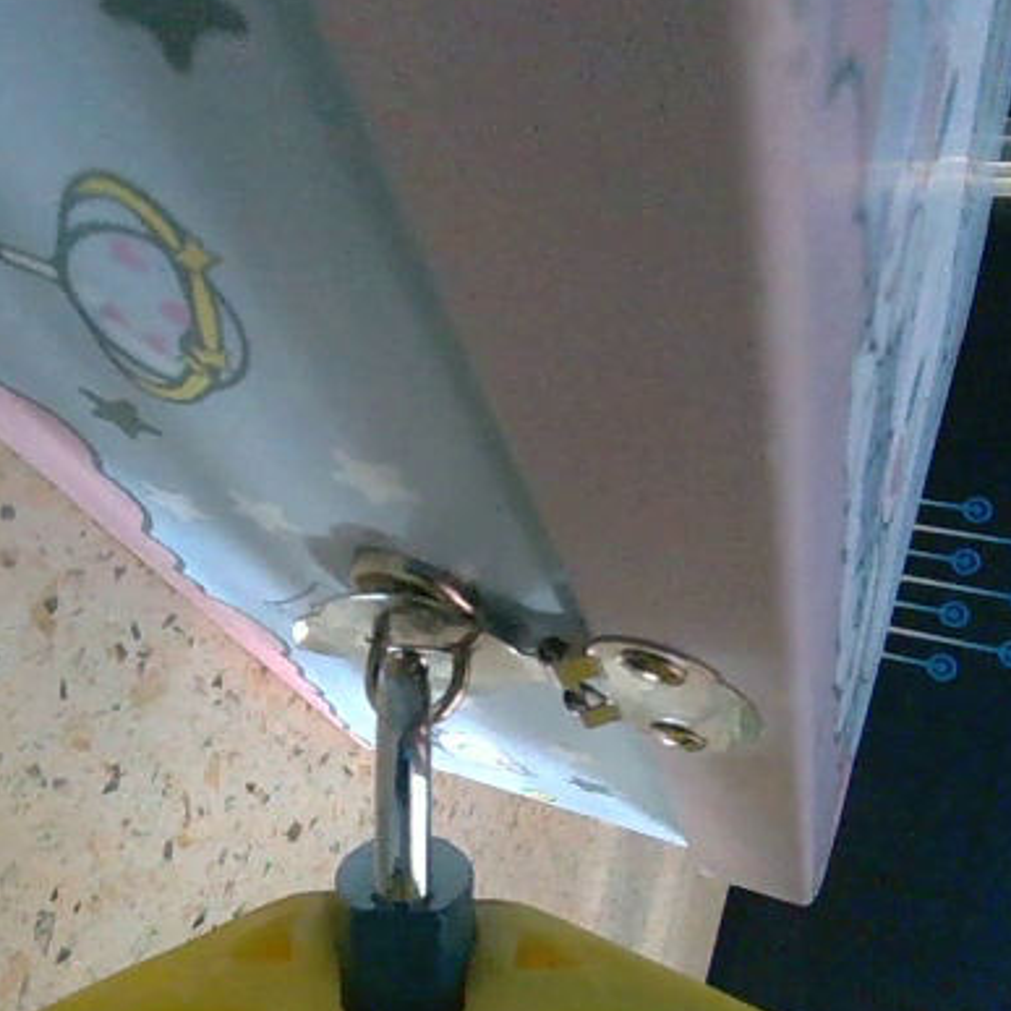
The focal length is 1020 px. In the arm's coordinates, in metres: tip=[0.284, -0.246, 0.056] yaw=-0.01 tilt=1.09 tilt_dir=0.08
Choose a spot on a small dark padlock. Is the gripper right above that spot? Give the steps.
Small dark padlock: pixel (406, 931)
Going straight down, the gripper lands at: (47, 817)
Offset right in the image ~ -0.013 m (as if seen from straight overhead; perspective puts the point's pixel right of the landing spot)
Offset up in the image ~ 0.016 m (as if seen from straight overhead; perspective puts the point's pixel below the landing spot)
Image right, in the arm's axes = (cos(yaw), sin(yaw)) = (cos(-0.01), sin(-0.01)) = (1.000, -0.010)
Image up, in the arm's axes = (-sin(yaw), cos(yaw)) = (0.010, 1.000)
Move = offset right * image right + offset up * image up = -0.013 * (1.000, -0.010) + 0.016 * (0.010, 1.000) = (-0.013, 0.016) m
New position = tip + move = (0.284, -0.246) + (-0.013, 0.016) = (0.271, -0.230) m
Length of the move = sqrt((-0.013)**2 + 0.016**2) = 0.021 m
Lined up (within 0.02 m)? 0.021 >= 0.02, so no
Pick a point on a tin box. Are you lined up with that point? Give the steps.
Tin box: pixel (602, 272)
Going straight down, the gripper lands at: (47, 817)
Offset right in the image ~ -0.021 m (as if seen from straight overhead; perspective puts the point's pixel right of the landing spot)
Offset up in the image ~ 0.063 m
Image right, in the arm's axes = (cos(yaw), sin(yaw)) = (cos(-0.01), sin(-0.01)) = (1.000, -0.010)
Image up, in the arm's axes = (-sin(yaw), cos(yaw)) = (0.010, 1.000)
Move = offset right * image right + offset up * image up = -0.021 * (1.000, -0.010) + 0.063 * (0.010, 1.000) = (-0.020, 0.063) m
New position = tip + move = (0.284, -0.246) + (-0.020, 0.063) = (0.264, -0.183) m
Length of the move = sqrt((-0.020)**2 + 0.063**2) = 0.066 m
Lined up (within 0.02 m)? 0.066 >= 0.02, so no
